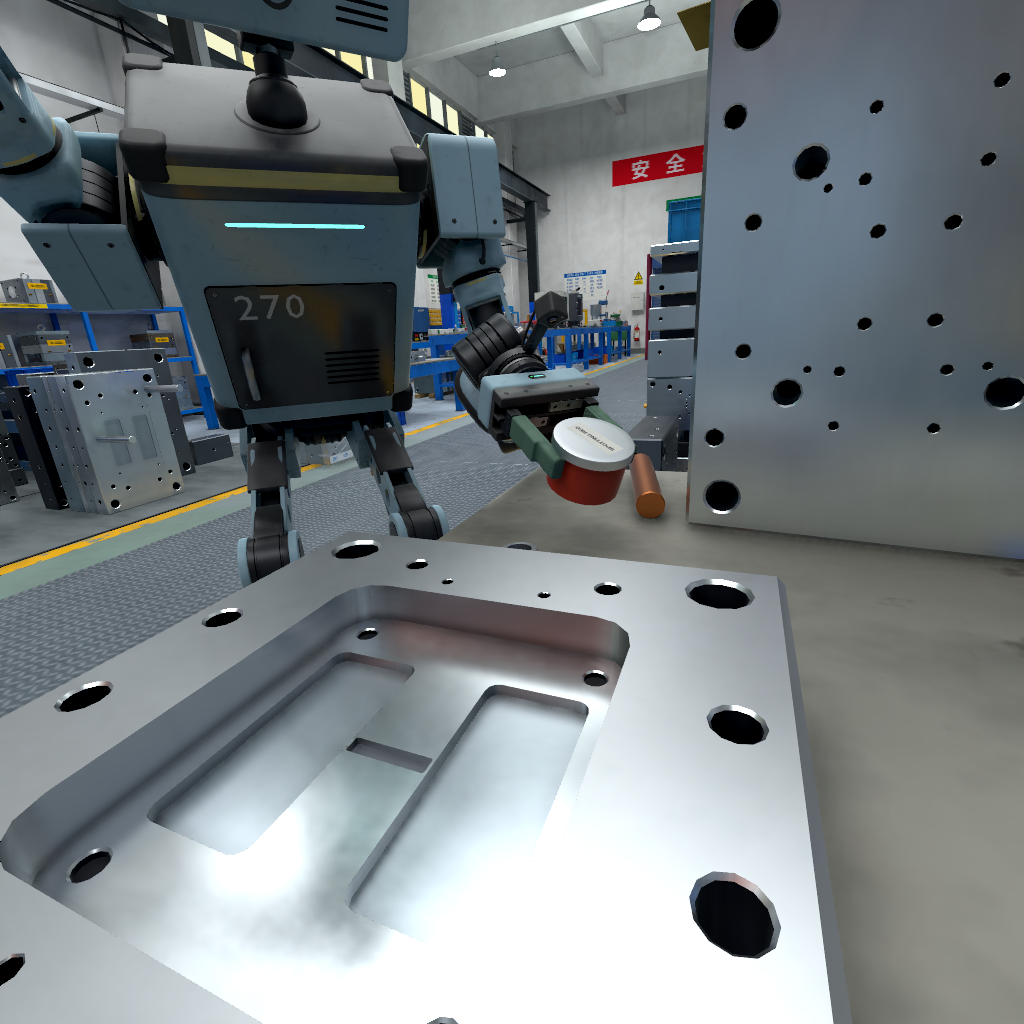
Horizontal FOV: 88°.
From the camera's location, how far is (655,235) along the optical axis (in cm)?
1437.7

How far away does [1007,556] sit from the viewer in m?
0.411

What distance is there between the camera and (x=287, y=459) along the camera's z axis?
101.2 centimetres

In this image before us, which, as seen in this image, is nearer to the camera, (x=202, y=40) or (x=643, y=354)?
(x=202, y=40)

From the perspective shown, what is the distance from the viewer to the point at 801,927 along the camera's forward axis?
11.0cm

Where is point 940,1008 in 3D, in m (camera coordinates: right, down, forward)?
(0.123, 0.143, 0.152)

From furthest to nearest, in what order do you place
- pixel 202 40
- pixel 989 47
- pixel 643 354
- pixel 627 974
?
1. pixel 643 354
2. pixel 202 40
3. pixel 989 47
4. pixel 627 974

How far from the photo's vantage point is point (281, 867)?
5.95 inches

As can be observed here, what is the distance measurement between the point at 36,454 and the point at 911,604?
11.721 feet

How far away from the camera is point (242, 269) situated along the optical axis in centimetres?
71.5

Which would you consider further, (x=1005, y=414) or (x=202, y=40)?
(x=202, y=40)

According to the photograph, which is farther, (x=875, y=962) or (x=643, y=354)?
(x=643, y=354)

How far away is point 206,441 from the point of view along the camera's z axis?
12.170ft

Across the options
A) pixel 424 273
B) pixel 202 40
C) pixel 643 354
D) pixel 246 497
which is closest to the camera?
pixel 246 497

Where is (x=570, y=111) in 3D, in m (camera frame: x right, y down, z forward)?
(1.577, -10.794, 14.222)

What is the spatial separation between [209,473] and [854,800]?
383.5 cm

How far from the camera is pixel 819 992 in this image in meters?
0.099

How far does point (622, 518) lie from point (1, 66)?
0.812 metres

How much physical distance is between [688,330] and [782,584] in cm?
176.3

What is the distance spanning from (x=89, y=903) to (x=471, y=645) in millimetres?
152

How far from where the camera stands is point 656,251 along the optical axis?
68.94 inches

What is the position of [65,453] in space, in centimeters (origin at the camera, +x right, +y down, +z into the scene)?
(-220.2, -28.9, 260.3)

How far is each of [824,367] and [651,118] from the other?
1685.5 centimetres
